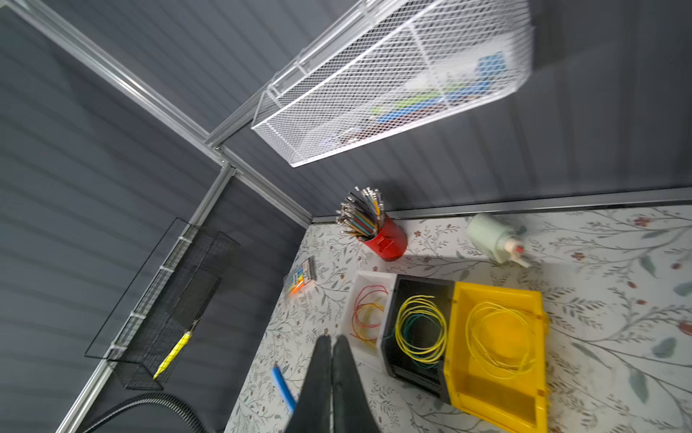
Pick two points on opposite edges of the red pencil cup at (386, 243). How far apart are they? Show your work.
True size ≈ 8.6 cm
Edges: (377, 254), (400, 228)
Apparent size = √((400 - 377)² + (254 - 228)²) = 35 px
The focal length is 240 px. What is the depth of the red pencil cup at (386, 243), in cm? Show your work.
Distance = focal length × true size / apparent size = 240 × 8.6 / 35 = 59.0 cm
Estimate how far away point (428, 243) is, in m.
0.603
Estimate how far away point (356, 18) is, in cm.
32.5
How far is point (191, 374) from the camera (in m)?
0.740
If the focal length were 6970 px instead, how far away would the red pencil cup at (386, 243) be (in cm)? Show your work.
Distance = focal length × true size / apparent size = 6970 × 8.6 / 35 = 1712.6 cm
